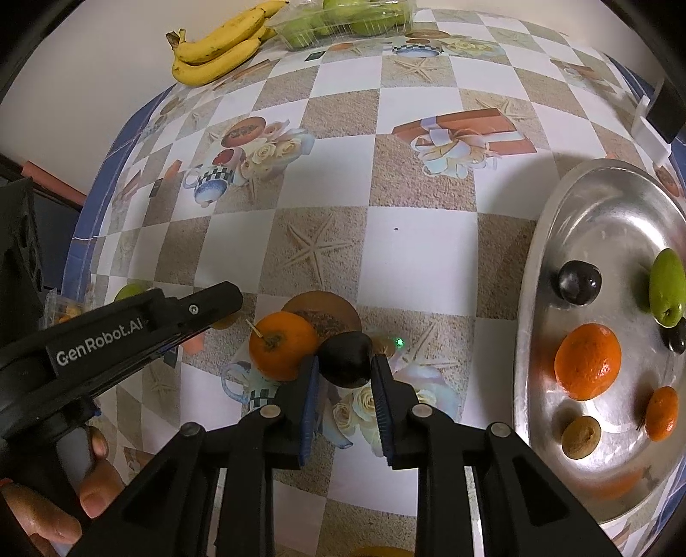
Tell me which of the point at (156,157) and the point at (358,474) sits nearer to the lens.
The point at (358,474)

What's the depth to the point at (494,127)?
140 millimetres

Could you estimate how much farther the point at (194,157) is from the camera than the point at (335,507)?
101 millimetres

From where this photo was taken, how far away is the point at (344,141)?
171 millimetres

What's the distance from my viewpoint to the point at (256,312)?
167 millimetres

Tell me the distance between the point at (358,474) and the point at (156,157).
424 millimetres

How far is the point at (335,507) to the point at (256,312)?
139 millimetres

